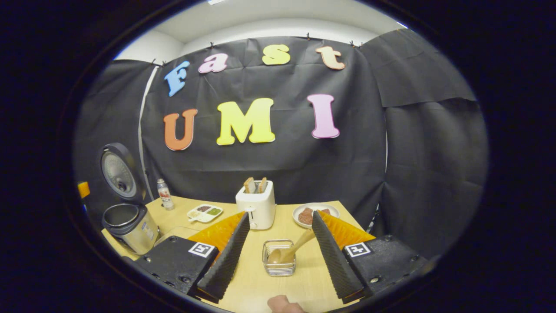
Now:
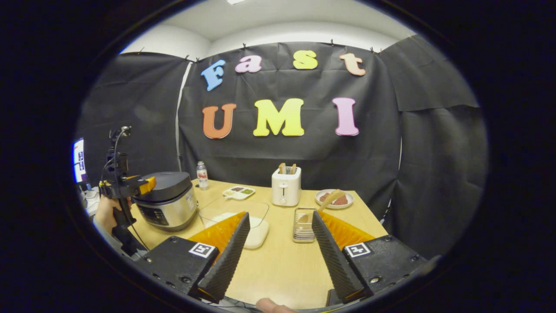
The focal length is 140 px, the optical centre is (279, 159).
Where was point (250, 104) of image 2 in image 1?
[213, 109]
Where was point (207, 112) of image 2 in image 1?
[168, 121]
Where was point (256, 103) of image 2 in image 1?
[219, 107]
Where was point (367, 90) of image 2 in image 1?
[347, 85]
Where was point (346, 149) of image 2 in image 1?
[326, 153]
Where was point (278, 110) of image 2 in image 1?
[244, 113]
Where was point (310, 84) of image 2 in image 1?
[281, 81]
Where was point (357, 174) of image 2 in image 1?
[340, 181]
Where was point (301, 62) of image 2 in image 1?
[271, 57]
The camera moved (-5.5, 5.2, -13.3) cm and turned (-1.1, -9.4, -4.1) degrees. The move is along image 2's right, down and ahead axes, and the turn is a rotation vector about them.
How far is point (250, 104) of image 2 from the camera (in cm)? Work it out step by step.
Match in image 1: (213, 109)
Lens distortion: too large to triangulate
Estimated depth ≈ 96.3 cm
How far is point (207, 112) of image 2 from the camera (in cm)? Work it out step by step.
Match in image 1: (168, 121)
Lens distortion: too large to triangulate
Estimated depth ≈ 101.7 cm
